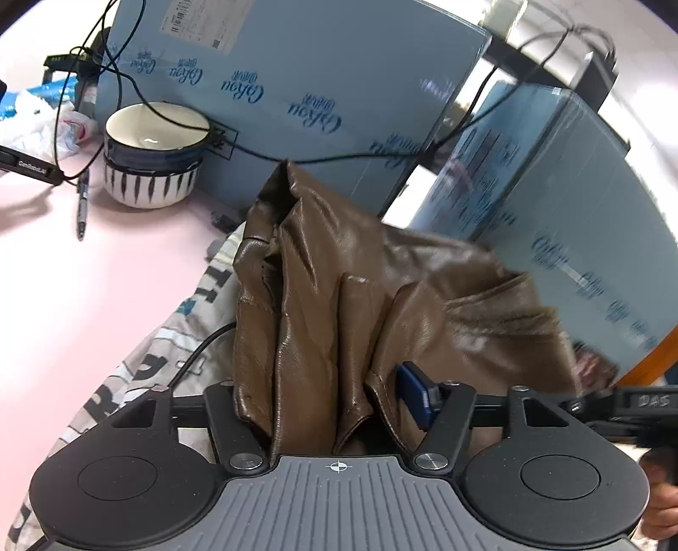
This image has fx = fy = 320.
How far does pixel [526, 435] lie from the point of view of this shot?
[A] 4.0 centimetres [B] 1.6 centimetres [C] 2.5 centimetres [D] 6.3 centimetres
D
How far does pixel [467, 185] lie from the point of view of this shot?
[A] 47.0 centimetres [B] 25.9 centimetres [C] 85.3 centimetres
B
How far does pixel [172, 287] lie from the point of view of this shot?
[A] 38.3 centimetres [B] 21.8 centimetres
B
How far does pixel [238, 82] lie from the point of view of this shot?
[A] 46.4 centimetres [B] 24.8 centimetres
B
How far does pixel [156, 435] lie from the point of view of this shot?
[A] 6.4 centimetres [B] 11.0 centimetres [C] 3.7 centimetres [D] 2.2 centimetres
A
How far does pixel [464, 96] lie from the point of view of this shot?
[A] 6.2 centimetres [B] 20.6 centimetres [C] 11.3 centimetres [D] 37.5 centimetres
B
